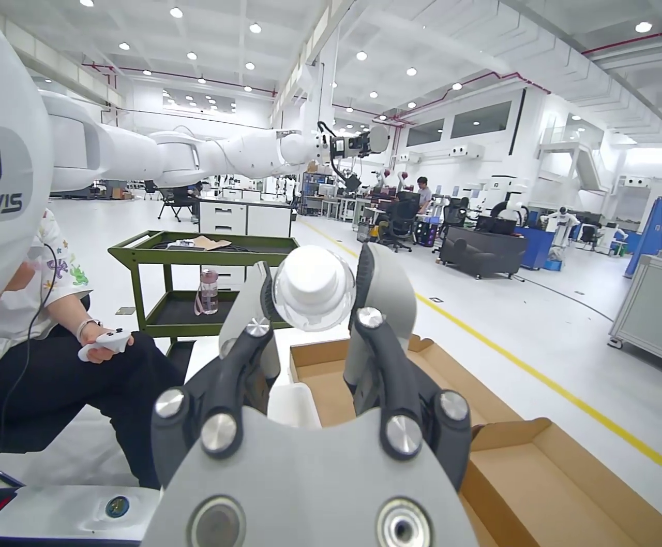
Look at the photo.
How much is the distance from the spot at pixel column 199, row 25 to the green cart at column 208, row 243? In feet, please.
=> 18 feet.
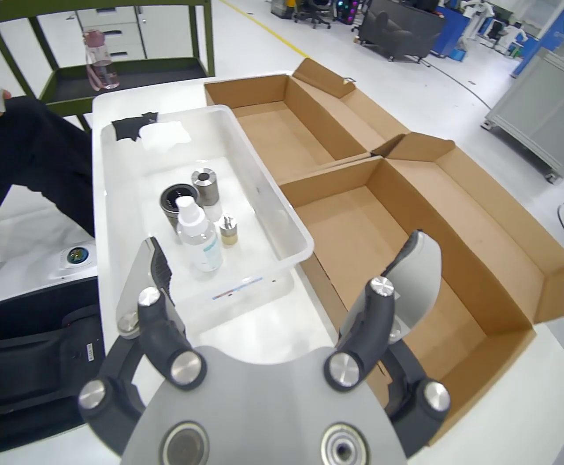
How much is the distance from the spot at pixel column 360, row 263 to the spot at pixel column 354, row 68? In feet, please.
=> 10 feet.
